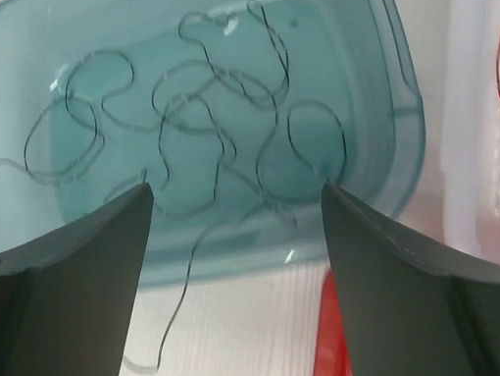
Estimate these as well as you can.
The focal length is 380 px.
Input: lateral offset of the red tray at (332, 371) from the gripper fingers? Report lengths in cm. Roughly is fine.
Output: 6 cm to the right, more or less.
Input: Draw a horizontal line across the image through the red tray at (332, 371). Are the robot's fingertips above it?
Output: Yes.
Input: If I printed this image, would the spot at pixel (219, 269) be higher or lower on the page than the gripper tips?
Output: The spot at pixel (219, 269) is lower in the image.
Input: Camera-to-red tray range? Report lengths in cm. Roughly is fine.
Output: 23 cm.
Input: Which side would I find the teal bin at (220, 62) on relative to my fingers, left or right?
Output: Left, as far as I can tell.
